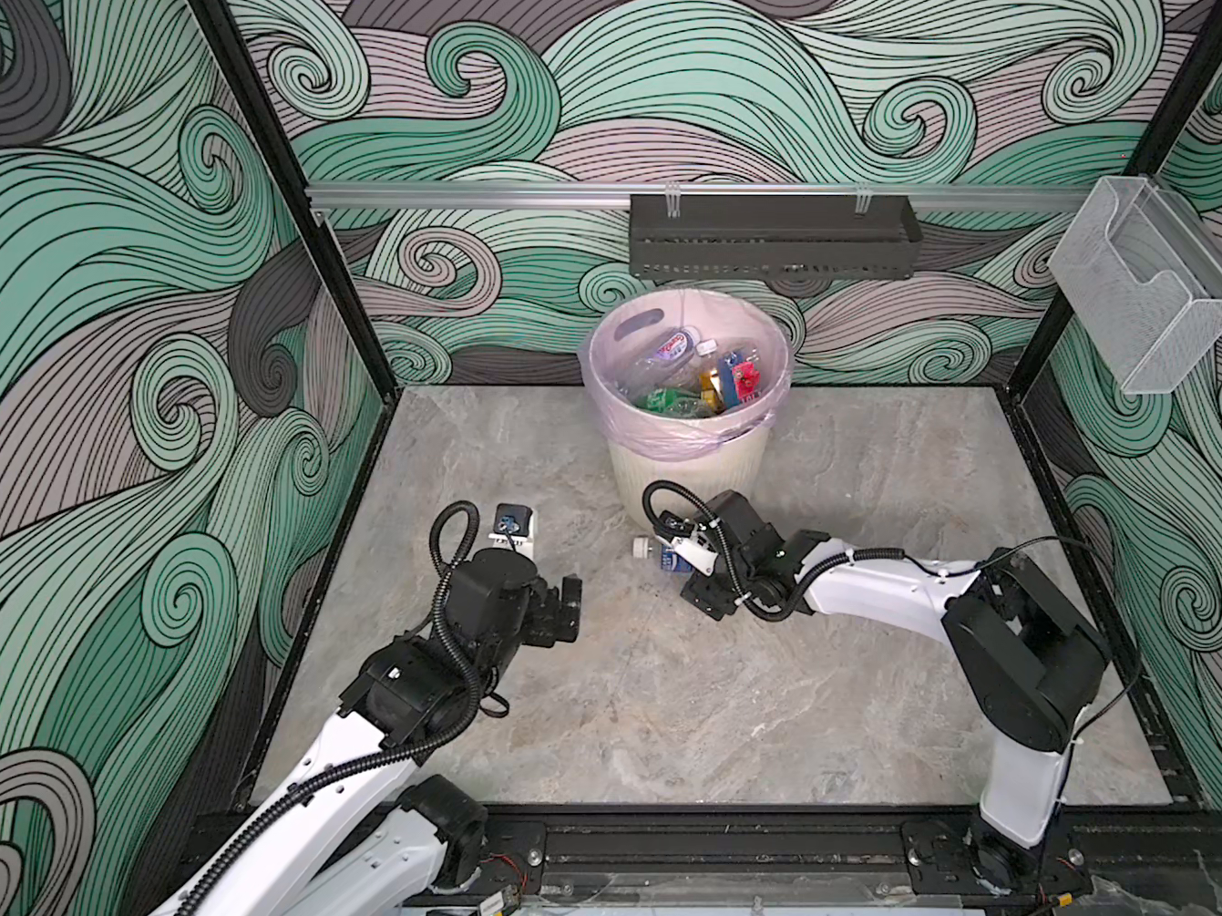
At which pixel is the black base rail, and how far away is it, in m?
(518, 855), 0.745 m
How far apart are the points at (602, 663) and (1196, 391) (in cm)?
85.8
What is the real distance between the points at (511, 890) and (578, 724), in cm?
18.8
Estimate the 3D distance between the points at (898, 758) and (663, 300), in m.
0.678
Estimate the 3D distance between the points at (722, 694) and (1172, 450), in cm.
69.6
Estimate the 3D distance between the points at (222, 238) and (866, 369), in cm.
102.5
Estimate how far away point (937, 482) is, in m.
1.094
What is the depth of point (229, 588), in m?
0.845
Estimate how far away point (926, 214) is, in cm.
101.8
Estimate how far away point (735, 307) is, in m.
0.939
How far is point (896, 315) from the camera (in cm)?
116.5
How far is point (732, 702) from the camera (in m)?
0.868
